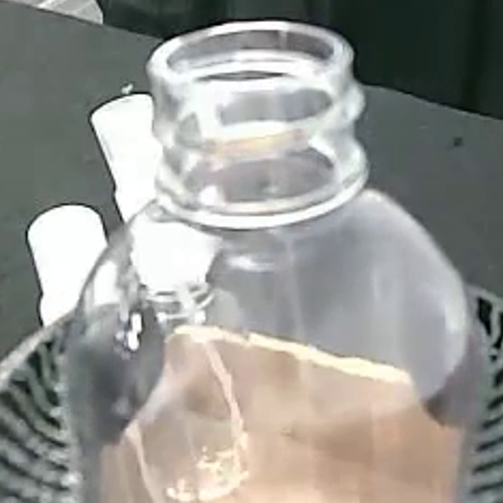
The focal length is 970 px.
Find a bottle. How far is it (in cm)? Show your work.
Location: (279, 369)
Opposite edges: (80, 340), (480, 340)
Span in the image = 480 - 80 = 400 px
True span ~ 4.5 cm
Distance = focal length * true span / span in the image = 970 * 4.5 / 400 = 10.9 cm
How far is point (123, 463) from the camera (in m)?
0.104
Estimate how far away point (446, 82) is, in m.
0.724
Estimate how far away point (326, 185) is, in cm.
10.4
